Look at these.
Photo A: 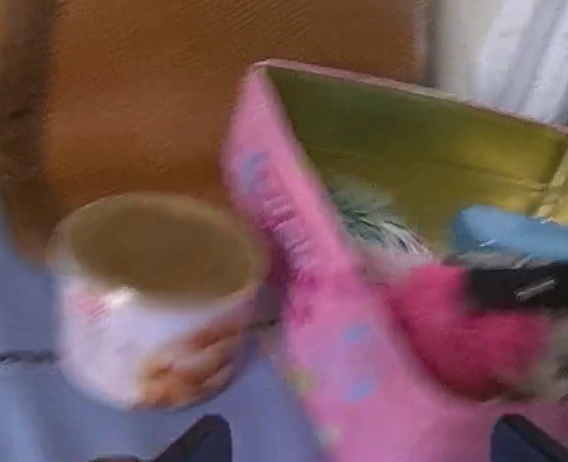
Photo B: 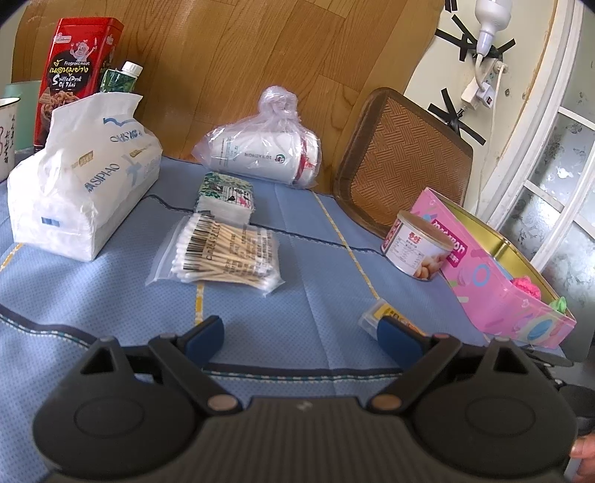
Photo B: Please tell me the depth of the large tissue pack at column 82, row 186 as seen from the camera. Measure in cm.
12.3

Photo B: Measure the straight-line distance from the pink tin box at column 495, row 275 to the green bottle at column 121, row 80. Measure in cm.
49.5

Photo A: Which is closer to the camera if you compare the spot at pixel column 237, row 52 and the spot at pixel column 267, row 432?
spot at pixel column 267, row 432

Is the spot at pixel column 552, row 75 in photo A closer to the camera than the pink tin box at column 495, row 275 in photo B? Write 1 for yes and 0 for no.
0

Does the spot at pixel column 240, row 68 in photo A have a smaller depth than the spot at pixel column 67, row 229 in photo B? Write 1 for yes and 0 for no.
0

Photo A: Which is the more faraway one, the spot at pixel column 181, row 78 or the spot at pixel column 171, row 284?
spot at pixel column 181, row 78

